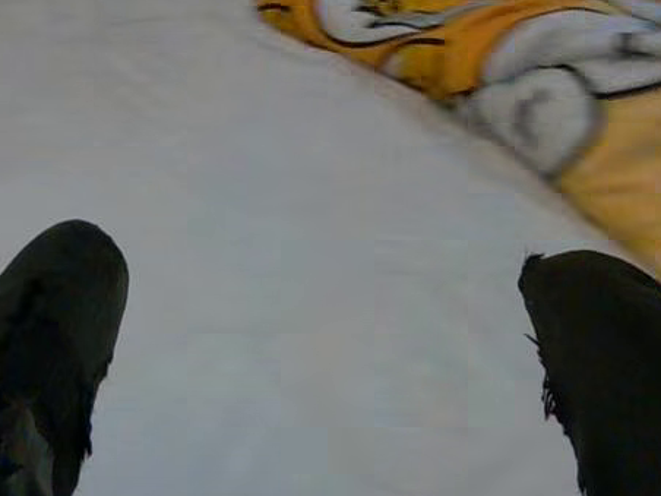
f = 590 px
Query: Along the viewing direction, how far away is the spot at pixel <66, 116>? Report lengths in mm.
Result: It's roughly 499 mm from the lens.
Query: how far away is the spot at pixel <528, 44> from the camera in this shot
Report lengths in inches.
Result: The spot at pixel <528, 44> sits about 16.2 in away.
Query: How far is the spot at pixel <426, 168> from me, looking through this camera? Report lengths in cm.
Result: Roughly 41.6 cm.
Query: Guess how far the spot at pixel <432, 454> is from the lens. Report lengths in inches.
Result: 10.6 in, roughly.
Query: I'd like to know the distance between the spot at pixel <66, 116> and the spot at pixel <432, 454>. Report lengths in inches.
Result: It comes to 16.2 in.
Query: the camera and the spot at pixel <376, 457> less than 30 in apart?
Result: Yes.
